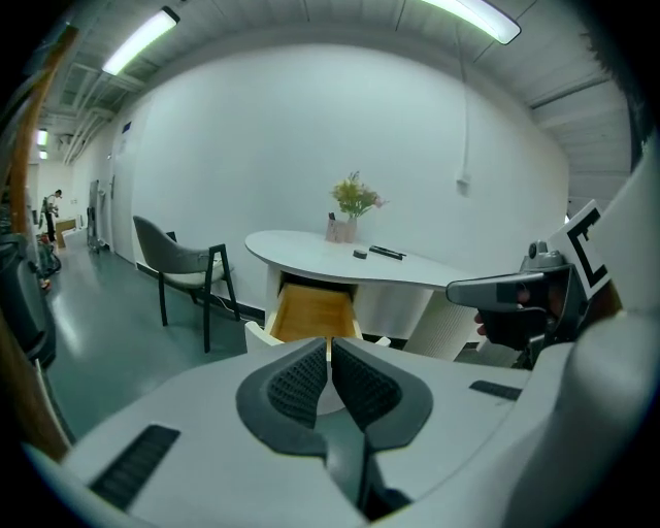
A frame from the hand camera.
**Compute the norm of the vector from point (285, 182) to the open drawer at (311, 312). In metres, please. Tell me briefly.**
The segment joining point (285, 182) and the open drawer at (311, 312) has a length of 0.805 m.

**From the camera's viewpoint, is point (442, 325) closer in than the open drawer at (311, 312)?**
no

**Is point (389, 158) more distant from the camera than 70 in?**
no

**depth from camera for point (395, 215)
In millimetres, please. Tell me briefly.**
The camera is separated from point (395, 215) by 920 mm.

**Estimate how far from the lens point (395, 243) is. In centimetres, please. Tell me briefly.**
The camera sees point (395, 243) at a depth of 96.6 cm.

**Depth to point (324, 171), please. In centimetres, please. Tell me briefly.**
Point (324, 171) appears at a camera distance of 87.9 cm.

